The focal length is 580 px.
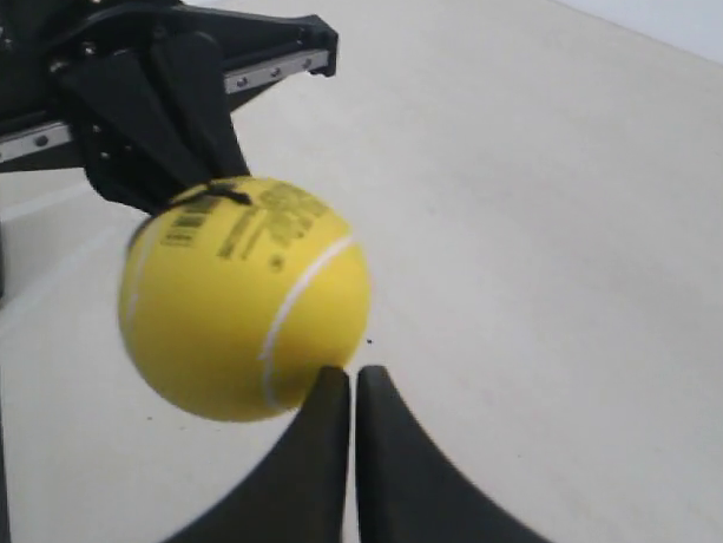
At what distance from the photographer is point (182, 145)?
18.3 cm

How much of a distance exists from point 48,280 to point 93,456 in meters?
0.154

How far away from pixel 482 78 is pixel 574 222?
0.833ft

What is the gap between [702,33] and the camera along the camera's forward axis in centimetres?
59.8

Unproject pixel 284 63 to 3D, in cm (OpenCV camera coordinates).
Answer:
(-3.2, -8.8, 24.3)

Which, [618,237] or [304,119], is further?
[304,119]

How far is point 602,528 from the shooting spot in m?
0.270

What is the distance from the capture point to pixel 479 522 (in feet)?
0.219

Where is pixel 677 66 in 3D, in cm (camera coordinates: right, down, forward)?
(34.3, -22.2, 63.0)

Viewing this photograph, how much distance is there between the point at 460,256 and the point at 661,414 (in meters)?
0.157

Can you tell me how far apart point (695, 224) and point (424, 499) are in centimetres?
43.4

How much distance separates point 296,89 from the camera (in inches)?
24.15

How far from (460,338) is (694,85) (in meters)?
0.437

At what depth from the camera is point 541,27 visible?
72.1cm

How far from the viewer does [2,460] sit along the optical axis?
303 millimetres

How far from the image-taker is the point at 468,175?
0.485 m

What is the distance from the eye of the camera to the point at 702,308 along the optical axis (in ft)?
1.206

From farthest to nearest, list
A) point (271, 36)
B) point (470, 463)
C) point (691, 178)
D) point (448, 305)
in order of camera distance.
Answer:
point (691, 178) > point (448, 305) > point (470, 463) > point (271, 36)

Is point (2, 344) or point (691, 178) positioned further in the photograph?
point (691, 178)

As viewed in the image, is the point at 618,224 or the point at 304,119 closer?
the point at 618,224

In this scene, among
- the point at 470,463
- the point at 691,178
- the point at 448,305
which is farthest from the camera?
the point at 691,178

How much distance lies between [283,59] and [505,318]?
0.690 feet

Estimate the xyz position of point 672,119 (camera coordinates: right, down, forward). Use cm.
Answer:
(29.2, -14.2, 54.6)
